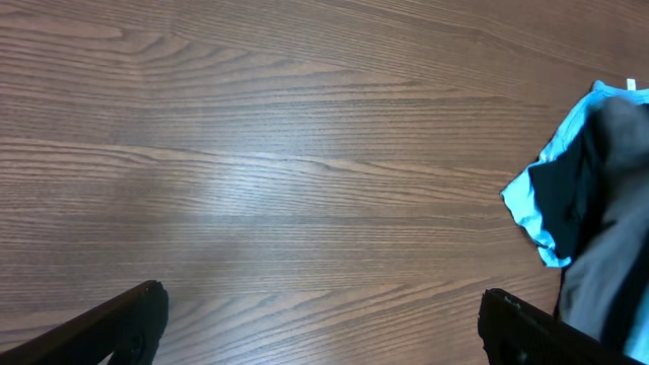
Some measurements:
Question: Please estimate how far the surface at (112, 330) lies from the surface at (233, 291).
Answer: 12.3 inches.

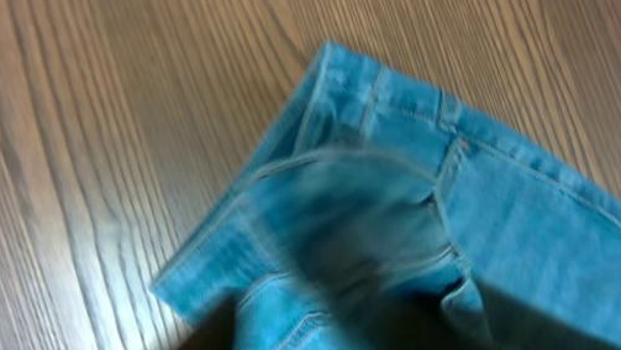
Question: Please estimate how far the surface at (445, 270) lies from the surface at (510, 144).
Answer: 3.8 inches.

